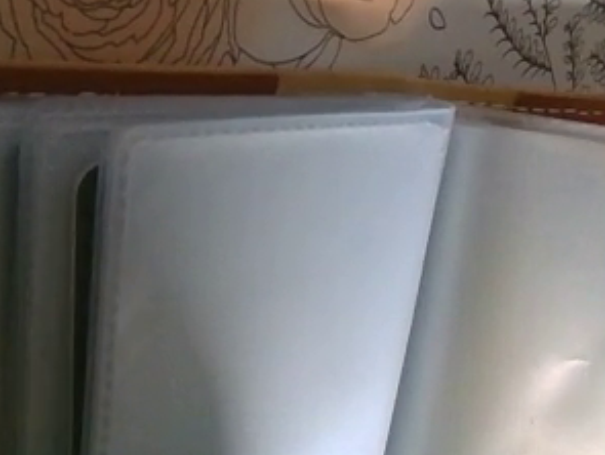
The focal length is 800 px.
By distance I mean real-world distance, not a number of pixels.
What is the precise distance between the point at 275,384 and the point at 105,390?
0.082 ft

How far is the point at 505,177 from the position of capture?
0.114 meters

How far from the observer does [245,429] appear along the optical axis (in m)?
0.096

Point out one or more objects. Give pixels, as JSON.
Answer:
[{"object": "clear sleeve", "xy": [238, 371]}]

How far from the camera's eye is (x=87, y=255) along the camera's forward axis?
0.252 feet

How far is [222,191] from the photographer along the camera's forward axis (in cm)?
8.4

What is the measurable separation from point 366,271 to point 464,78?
0.050m

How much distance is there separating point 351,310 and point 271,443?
0.065ft

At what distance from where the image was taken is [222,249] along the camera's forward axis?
0.281 ft

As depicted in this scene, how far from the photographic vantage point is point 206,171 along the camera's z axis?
8.1cm

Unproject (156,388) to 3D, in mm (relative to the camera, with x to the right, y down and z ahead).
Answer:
(-16, 17, 84)

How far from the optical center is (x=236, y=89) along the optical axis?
0.341ft

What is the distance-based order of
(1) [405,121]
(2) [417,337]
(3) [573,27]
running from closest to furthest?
1. (1) [405,121]
2. (2) [417,337]
3. (3) [573,27]

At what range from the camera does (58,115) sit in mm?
75

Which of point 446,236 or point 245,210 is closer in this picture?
point 245,210

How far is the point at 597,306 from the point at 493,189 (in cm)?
2.1

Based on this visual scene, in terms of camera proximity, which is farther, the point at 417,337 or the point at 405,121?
the point at 417,337

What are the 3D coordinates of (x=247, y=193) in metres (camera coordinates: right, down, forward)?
(-0.006, -0.004, 0.086)
